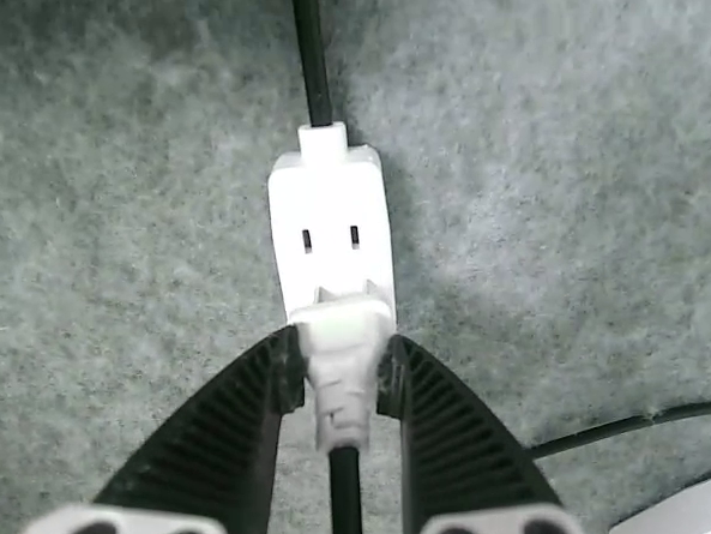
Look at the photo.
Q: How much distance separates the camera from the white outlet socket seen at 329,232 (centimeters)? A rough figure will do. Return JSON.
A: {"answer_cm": 13}
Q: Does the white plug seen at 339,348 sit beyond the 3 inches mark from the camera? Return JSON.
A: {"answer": true}
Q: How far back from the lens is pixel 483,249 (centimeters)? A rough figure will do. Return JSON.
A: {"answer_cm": 15}
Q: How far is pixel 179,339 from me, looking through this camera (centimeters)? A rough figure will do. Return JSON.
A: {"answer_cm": 17}
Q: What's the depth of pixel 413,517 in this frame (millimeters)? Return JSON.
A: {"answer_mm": 79}
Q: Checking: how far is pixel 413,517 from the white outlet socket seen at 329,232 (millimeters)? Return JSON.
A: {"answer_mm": 72}
